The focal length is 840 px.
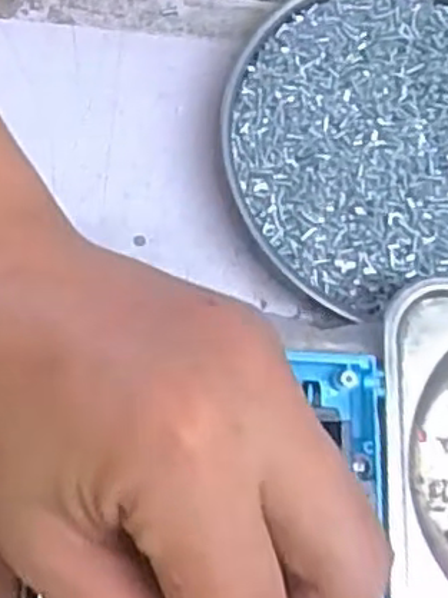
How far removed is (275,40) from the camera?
1.004 ft

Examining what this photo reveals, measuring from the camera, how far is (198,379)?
0.169 metres

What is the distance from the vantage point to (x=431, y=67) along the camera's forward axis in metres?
0.326

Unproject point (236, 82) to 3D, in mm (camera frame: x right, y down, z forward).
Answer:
(5, -80, 303)

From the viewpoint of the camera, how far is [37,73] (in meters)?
0.315

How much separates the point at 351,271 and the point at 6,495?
0.537ft

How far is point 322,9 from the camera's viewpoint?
0.310 metres

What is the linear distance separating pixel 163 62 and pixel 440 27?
10.8 cm

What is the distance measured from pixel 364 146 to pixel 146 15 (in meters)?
0.100

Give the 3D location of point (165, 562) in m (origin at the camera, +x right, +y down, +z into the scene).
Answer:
(-0.011, 0.049, 0.165)

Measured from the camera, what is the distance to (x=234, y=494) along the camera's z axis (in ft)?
0.541

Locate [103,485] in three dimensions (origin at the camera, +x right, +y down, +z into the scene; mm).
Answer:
(-23, 35, 162)

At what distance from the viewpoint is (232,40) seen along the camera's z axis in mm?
325

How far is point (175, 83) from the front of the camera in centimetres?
31.9

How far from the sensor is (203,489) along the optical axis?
0.162 metres
